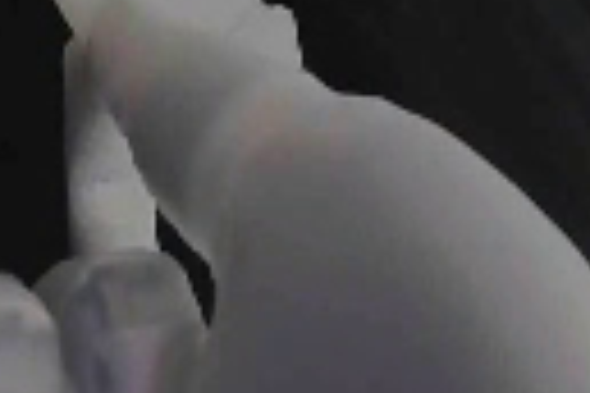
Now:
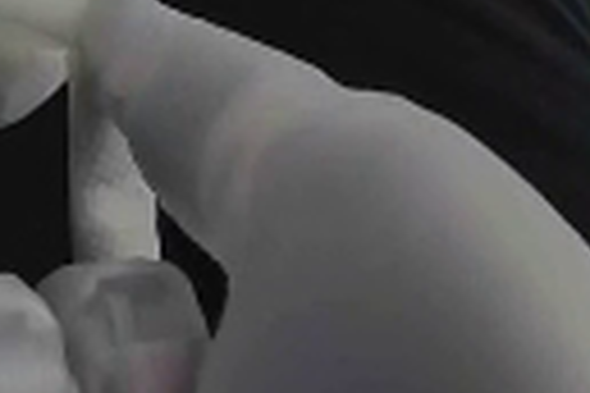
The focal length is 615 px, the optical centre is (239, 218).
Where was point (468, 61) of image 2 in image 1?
[574, 34]
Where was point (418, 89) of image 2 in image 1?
[522, 34]
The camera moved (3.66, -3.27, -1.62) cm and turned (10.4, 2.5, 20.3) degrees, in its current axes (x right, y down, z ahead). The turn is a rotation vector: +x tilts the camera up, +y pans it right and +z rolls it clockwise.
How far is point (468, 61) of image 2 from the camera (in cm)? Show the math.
Same point in image 1: (574, 34)
Lens distortion: too large to triangulate
Depth ≈ 109.8 cm
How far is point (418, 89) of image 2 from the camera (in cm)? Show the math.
Same point in image 1: (522, 34)
Lens distortion: too large to triangulate
Depth ≈ 100.4 cm
